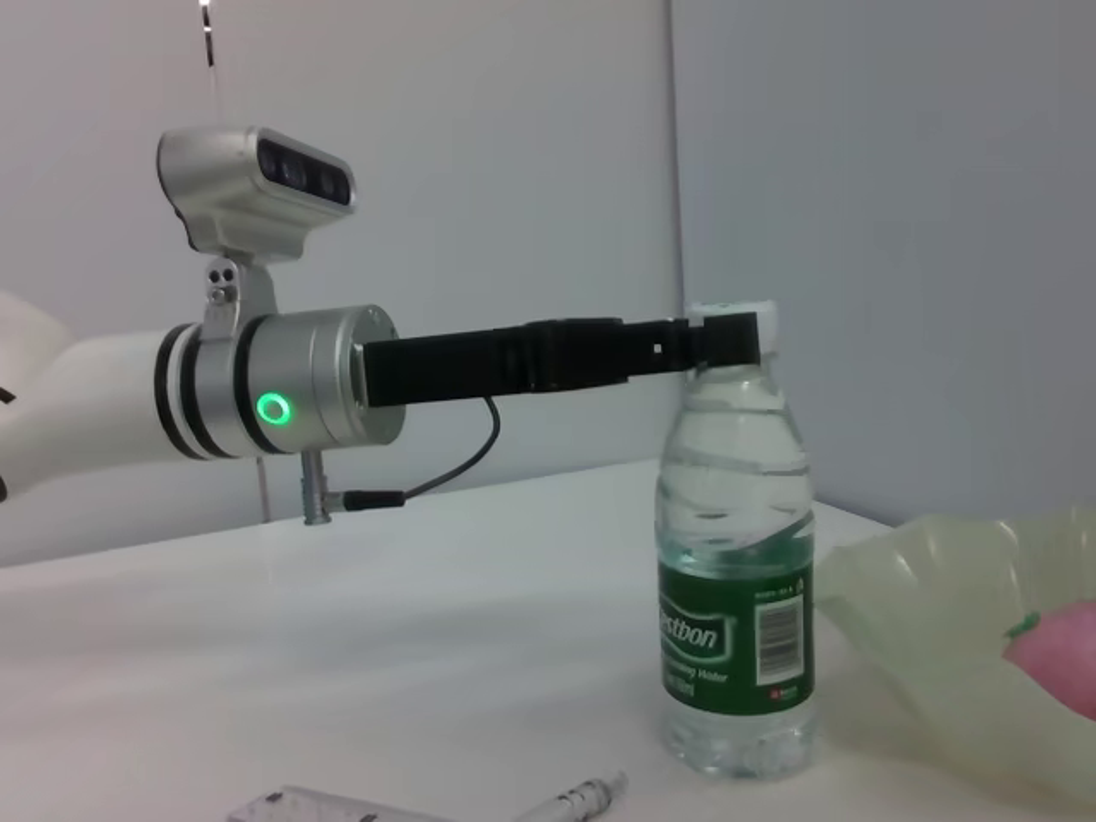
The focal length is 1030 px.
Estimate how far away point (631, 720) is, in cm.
44.3
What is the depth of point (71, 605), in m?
0.623
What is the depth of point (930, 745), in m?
0.406
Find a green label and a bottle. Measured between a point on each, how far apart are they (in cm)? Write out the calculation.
Green label: at (737, 634), depth ≈ 37.8 cm
Bottle: at (732, 497), depth ≈ 37.4 cm
Gap across the image ≈ 5.0 cm
Depth gap = 37.8 − 37.4 = 0.4 cm
Total distance = √(gap across the image² + depth gap²) = √(5.0² + 0.4²) = 5.0 cm
